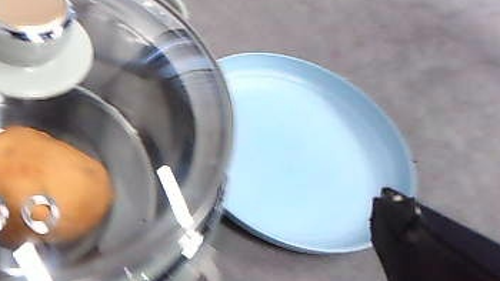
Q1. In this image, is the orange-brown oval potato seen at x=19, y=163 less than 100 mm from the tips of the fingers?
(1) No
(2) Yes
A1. (1) No

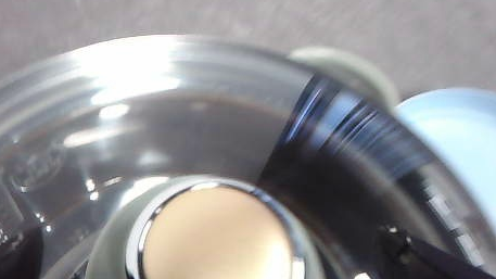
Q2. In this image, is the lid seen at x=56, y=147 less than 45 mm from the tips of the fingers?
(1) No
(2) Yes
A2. (1) No

